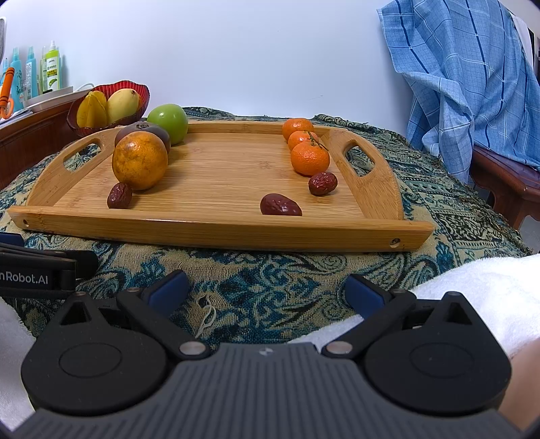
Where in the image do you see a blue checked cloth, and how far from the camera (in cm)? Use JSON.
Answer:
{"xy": [465, 87], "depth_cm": 46.3}

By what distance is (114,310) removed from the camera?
7.4cm

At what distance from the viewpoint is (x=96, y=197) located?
0.672 ft

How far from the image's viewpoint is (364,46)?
1.905ft

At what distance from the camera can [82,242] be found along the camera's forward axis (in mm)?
165

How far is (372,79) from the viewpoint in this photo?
2.087 feet

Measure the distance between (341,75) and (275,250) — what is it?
0.672 meters

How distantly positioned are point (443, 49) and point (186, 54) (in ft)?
2.396

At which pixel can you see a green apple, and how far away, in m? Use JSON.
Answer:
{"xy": [168, 118], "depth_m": 0.292}

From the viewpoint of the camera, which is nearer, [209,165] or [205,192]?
[205,192]

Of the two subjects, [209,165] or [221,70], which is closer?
[209,165]

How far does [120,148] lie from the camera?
187 millimetres

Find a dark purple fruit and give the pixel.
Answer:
[153,130]

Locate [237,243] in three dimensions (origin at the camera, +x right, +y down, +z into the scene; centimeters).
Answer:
(-1.9, 1.9, 16.5)

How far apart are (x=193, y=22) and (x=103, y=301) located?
772mm

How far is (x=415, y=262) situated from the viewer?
0.164m

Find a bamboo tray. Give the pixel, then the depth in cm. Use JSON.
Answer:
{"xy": [209, 226], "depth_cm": 15.5}

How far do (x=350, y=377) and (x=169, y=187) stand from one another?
0.712 feet

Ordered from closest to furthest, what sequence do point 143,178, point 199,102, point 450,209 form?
point 143,178, point 450,209, point 199,102

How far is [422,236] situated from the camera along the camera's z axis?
0.159 metres

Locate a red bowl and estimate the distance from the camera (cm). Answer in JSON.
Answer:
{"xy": [73, 123], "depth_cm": 43.0}

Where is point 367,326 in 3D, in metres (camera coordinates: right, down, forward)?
(0.030, 0.033, 0.066)
